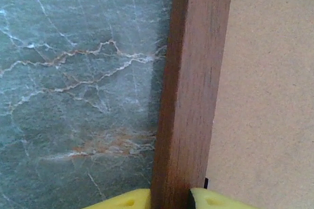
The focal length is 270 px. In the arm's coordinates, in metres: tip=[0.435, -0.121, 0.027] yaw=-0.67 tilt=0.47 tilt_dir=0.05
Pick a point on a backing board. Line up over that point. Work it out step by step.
Backing board: at (299, 129)
Spot straight below the gripper: (169, 200)
Gap right in the image ≈ 0.064 m
Gap up in the image ≈ 0.018 m
Image right, in the arm's axes = (cos(yaw), sin(yaw)) = (cos(-0.67), sin(-0.67)) = (0.784, -0.621)
Image up, in the arm's axes = (-sin(yaw), cos(yaw)) = (0.621, 0.784)
Move = gap right × image right + gap up × image up = 0.064 × (0.784, -0.621) + 0.018 × (0.621, 0.784) = (0.061, -0.026) m
New position = tip + move = (0.435, -0.121) + (0.061, -0.026) = (0.496, -0.147) m
Length of the move = √(0.061² + (-0.026)²) = 0.066 m
Lined up already (within 0.02 m)? 0.066 ≥ 0.02, so no
